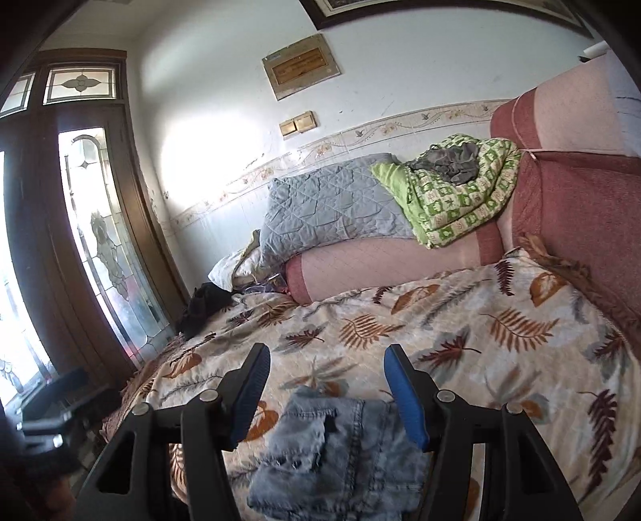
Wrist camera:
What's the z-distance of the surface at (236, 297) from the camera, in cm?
103.6 cm

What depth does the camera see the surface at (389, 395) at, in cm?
39.1 cm

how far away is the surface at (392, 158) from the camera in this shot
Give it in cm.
87.6 cm

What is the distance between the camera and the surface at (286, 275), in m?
0.970 m

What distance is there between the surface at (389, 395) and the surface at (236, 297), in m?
0.827 m

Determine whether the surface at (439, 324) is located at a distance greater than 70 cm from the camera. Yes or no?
no

